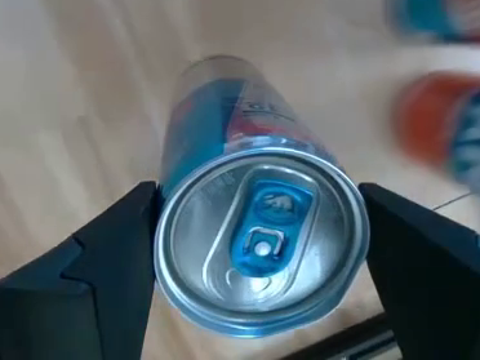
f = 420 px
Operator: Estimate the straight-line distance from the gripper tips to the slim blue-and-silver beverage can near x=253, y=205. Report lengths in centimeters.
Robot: About 1.1 cm.
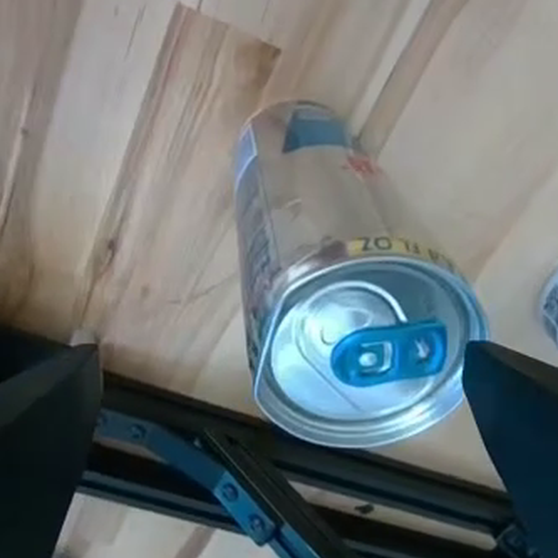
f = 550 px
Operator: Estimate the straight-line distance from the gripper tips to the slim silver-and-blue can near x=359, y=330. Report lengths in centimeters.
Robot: About 1.8 cm.
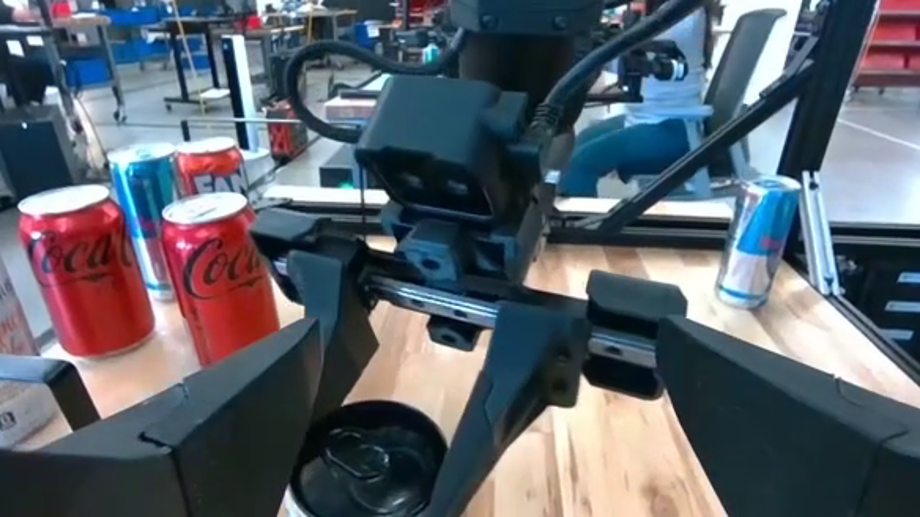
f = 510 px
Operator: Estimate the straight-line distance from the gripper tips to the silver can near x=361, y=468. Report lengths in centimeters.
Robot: About 9.0 cm.
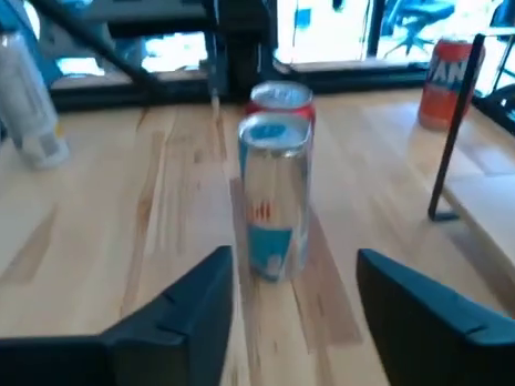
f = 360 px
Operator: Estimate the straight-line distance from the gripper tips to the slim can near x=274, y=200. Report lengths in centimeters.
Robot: About 15.1 cm.
